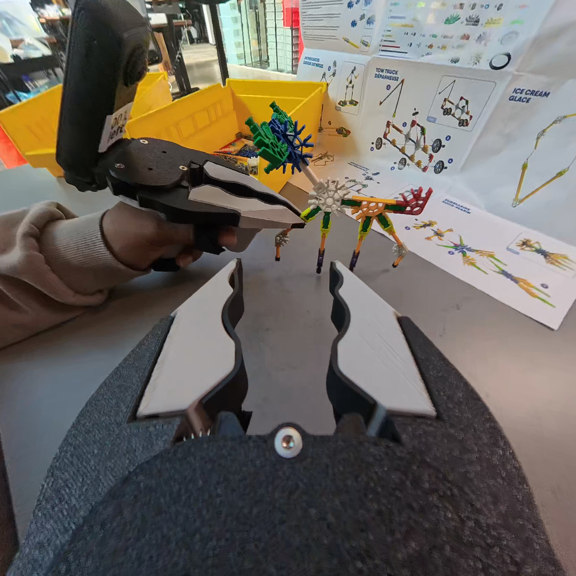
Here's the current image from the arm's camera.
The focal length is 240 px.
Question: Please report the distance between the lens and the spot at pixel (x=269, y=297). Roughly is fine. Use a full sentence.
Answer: The spot at pixel (x=269, y=297) appears at a camera distance of 260 mm.

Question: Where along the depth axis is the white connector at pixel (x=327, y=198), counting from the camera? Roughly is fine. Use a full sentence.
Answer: The white connector at pixel (x=327, y=198) lies at roughly 211 mm from the camera.

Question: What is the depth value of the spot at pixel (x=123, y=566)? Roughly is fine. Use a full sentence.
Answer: The distance between the lens and the spot at pixel (x=123, y=566) is 37 mm.

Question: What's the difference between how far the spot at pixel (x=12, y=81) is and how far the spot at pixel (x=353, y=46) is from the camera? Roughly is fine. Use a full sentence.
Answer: The depth gap between the spot at pixel (x=353, y=46) and the farther spot at pixel (x=12, y=81) is 1402 mm.

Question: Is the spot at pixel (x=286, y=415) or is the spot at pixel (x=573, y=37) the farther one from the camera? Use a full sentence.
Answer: Of the spot at pixel (x=286, y=415) and the spot at pixel (x=573, y=37), the one with the larger depth is the spot at pixel (x=573, y=37).

